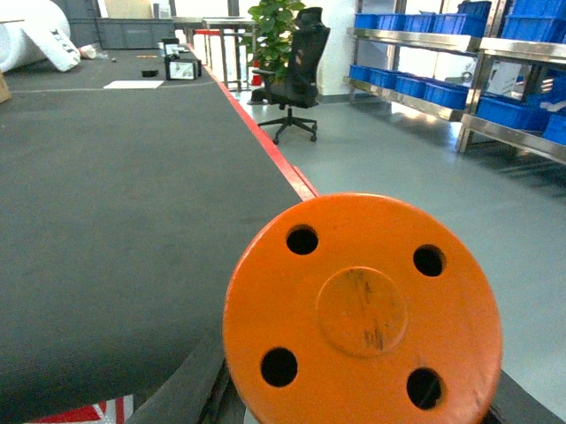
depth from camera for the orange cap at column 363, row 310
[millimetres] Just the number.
72
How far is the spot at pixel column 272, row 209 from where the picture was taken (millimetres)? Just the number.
593
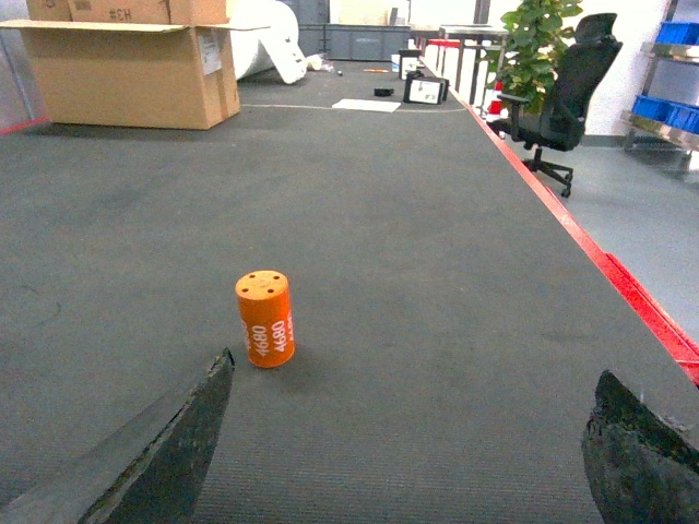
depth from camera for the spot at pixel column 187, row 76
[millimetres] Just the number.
1102
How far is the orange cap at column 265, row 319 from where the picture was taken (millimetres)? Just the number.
376
